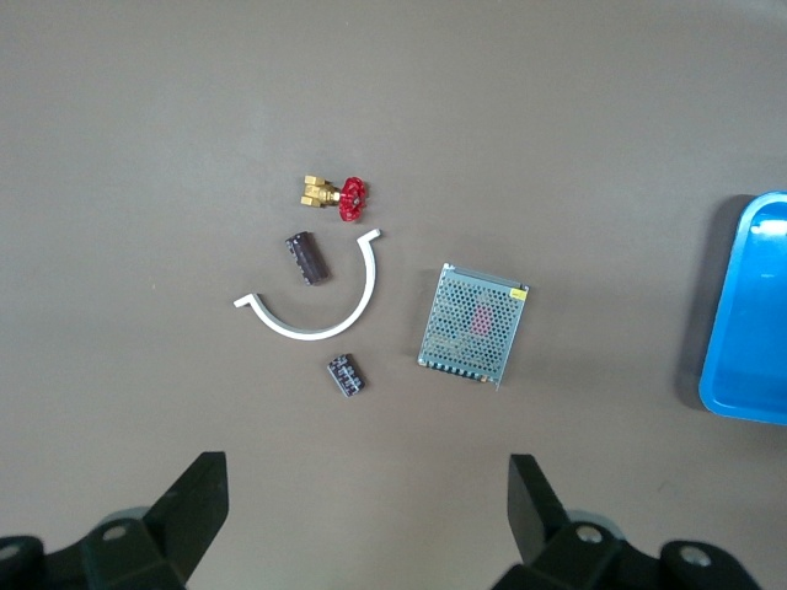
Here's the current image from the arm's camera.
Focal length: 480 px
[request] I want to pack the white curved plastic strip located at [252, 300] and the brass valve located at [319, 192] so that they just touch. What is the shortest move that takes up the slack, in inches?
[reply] 0.8
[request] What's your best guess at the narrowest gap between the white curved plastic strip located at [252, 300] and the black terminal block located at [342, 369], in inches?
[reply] 1.1
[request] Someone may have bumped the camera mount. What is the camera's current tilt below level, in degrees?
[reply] 81
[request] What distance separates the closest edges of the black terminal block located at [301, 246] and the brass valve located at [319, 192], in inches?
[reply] 1.2
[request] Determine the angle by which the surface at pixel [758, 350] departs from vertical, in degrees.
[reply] 89
